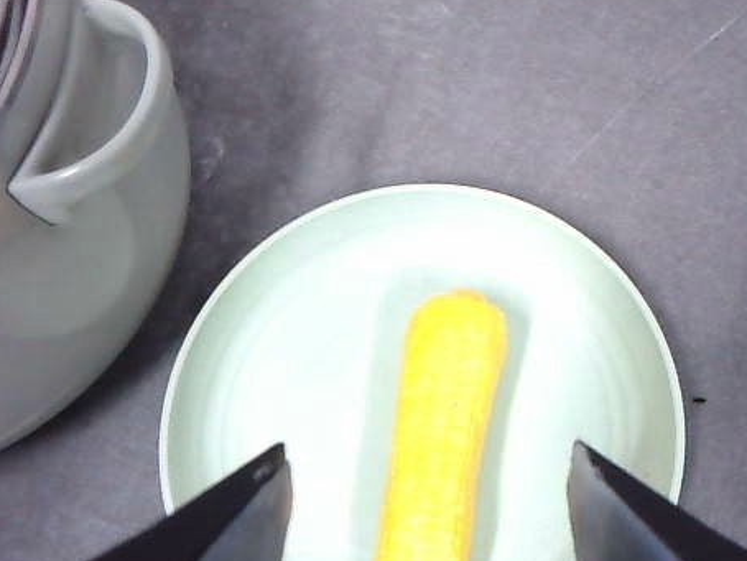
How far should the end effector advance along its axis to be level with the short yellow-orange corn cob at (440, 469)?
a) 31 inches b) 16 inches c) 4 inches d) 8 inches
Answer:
c
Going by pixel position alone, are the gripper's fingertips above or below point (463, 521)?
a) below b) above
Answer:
b
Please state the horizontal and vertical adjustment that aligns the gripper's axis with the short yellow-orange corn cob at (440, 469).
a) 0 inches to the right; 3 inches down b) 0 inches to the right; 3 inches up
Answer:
a
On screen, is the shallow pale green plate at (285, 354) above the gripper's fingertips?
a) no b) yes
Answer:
b
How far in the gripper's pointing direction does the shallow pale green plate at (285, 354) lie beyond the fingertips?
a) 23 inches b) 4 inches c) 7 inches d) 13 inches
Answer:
c
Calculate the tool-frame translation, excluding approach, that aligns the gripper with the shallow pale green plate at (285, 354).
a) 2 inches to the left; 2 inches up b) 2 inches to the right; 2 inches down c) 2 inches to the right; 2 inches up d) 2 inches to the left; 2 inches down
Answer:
d
